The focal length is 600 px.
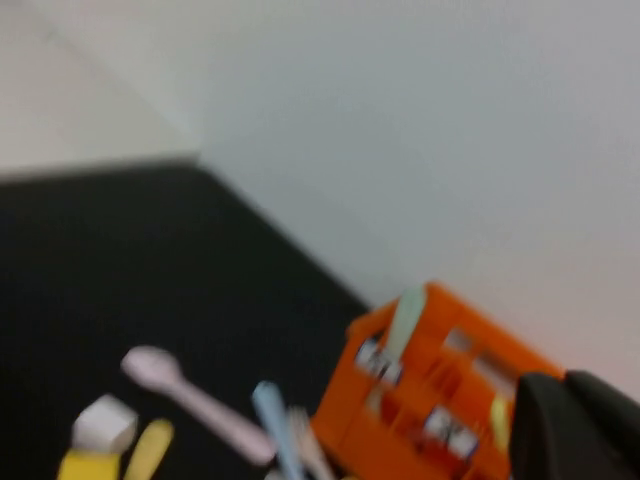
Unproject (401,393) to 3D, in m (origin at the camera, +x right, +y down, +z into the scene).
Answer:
(0.065, 0.110, 0.474)

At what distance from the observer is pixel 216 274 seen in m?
0.683

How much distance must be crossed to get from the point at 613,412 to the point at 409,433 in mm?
412

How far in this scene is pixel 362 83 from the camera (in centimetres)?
67.1

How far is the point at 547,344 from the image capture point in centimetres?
60.1

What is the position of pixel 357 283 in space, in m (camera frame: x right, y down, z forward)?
(0.049, 0.038, 0.746)

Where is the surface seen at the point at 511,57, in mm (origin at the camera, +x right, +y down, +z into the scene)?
(175, -178, 555)

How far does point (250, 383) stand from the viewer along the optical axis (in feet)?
1.854

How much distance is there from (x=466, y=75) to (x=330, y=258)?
28.2 centimetres

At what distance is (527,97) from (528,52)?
3.9 cm

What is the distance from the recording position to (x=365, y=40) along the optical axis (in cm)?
65.5

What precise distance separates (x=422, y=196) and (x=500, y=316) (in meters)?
0.149

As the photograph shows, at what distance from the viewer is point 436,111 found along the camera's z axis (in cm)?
61.8

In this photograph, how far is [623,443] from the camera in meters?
0.091

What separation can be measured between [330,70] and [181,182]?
0.259 meters

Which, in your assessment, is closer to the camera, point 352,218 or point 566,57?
point 566,57

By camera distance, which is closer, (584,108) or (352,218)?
(584,108)

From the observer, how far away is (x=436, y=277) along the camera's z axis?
0.666 metres

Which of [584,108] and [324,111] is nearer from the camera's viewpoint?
[584,108]

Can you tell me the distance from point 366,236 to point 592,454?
636 millimetres

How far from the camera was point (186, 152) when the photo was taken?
0.891 m
